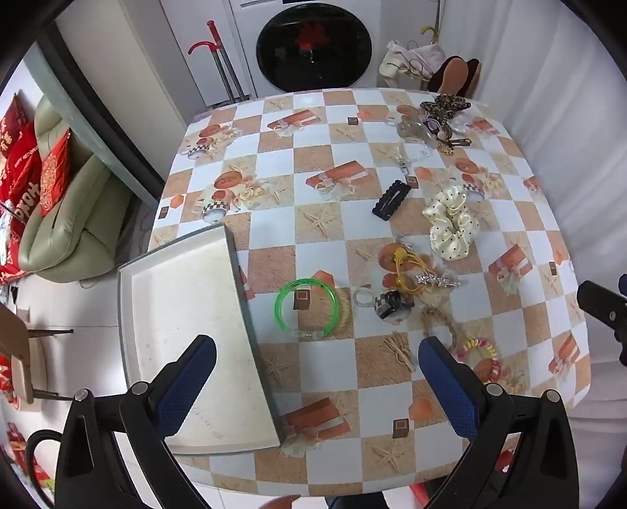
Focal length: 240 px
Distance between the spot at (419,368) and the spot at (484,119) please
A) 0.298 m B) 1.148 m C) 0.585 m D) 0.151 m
C)
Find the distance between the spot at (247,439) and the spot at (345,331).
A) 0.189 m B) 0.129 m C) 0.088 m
A)
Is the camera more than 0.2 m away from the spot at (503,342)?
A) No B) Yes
B)
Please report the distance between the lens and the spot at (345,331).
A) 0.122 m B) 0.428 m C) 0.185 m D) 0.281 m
D)
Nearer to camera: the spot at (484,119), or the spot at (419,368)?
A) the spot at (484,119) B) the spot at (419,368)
B)
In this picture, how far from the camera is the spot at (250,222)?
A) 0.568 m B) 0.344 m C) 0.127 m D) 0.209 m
B)
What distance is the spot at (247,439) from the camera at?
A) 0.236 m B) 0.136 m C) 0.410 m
A)
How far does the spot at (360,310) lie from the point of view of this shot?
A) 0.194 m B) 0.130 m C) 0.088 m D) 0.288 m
D)
